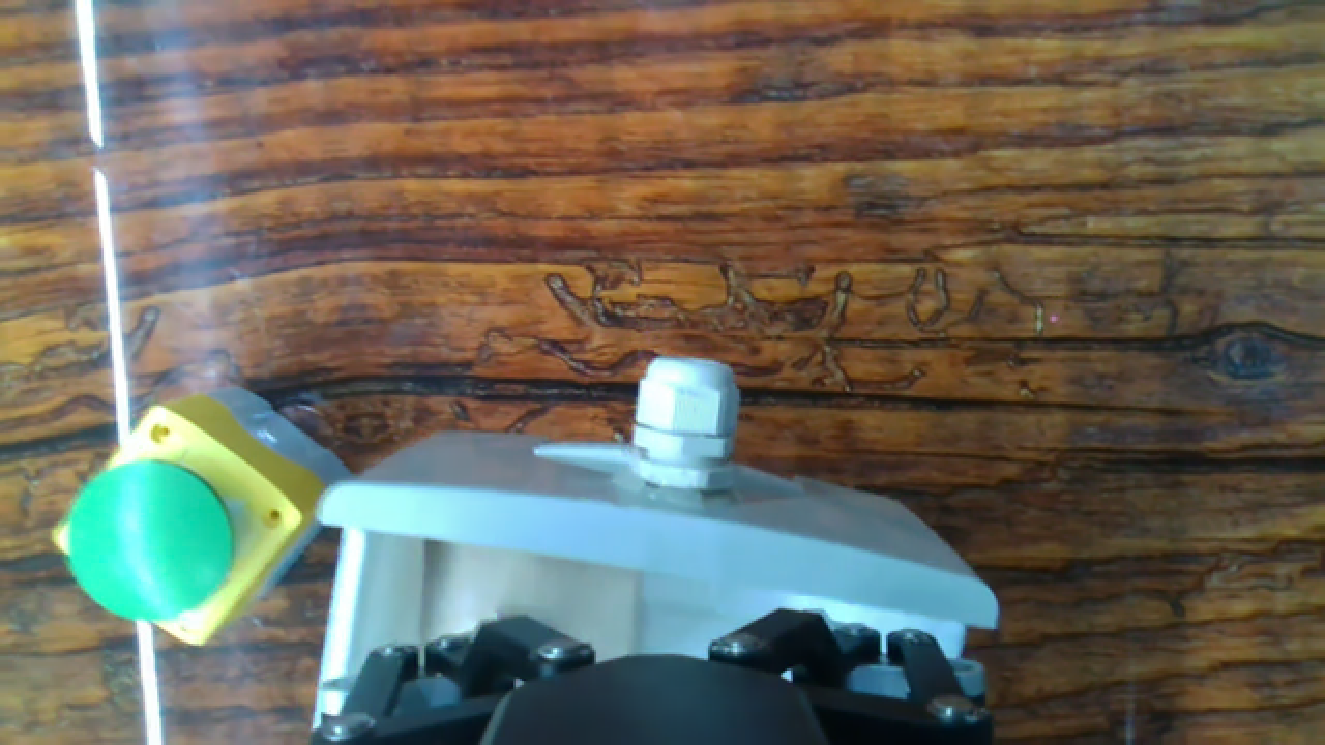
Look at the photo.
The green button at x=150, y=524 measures 5.7 cm across.
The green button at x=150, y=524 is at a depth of 33.4 cm.
